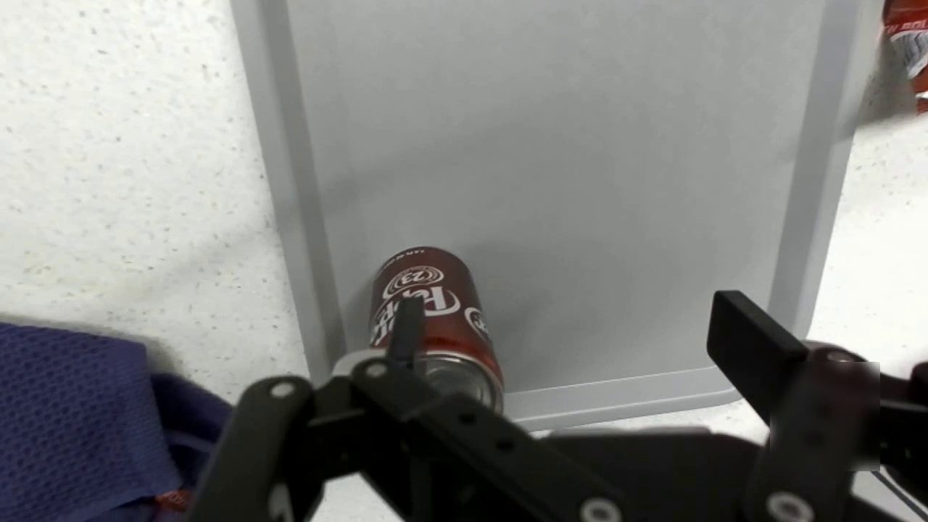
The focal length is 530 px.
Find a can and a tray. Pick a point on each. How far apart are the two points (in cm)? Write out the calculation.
Can: pixel (464, 327), depth ≈ 21.7 cm
Tray: pixel (565, 146), depth ≈ 28.0 cm
Gap across the image ≈ 10.2 cm
Depth gap = 28.0 - 21.7 = 6.3 cm
Straight-line distance = sqrt(gap across the image^2 + depth gap^2) = sqrt(10.2^2 + 6.3^2) = 12.0 cm
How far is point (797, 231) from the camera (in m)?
0.32
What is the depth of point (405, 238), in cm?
28.9
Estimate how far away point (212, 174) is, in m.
0.26
